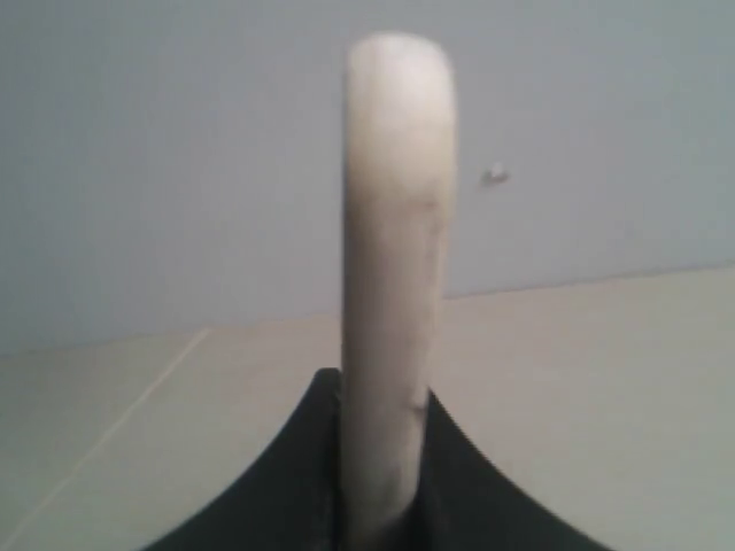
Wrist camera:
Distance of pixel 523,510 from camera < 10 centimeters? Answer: yes
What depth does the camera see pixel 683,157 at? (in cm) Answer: It's roughly 42.6 centimeters from the lens.
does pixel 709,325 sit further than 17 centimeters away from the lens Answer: yes
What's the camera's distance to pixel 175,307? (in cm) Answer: I'd say 85.9 centimeters.
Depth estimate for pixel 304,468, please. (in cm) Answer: It's 7.9 centimeters away.
